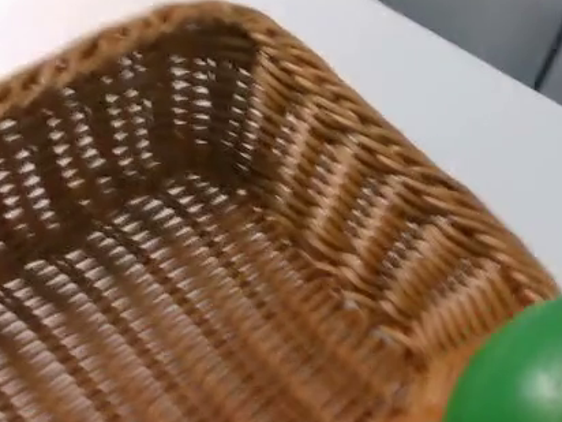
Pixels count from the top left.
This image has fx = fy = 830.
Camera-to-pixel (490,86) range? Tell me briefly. Around 464 mm.
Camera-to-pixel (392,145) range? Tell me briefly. Around 334 mm.
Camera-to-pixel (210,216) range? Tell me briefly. Around 392 mm.
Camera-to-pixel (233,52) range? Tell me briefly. Around 372 mm.
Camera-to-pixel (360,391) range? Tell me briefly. Around 352 mm.
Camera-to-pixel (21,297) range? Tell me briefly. Around 362 mm.
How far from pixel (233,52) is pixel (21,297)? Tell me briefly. Close to 142 mm.
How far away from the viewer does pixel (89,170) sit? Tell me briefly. 371 mm from the camera.
